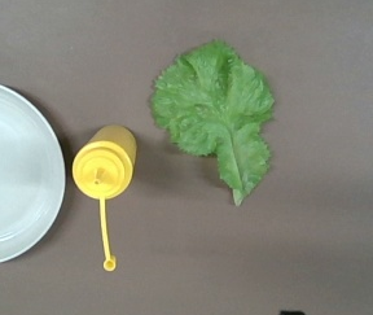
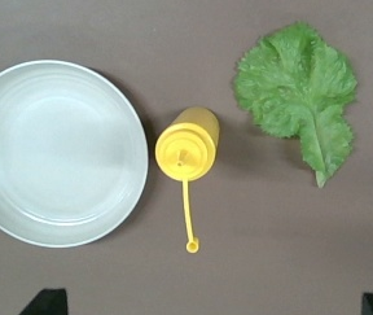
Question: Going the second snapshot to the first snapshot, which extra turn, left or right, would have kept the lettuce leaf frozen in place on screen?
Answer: left

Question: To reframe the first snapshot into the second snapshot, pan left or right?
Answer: left

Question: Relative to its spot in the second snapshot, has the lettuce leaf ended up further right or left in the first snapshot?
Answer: left

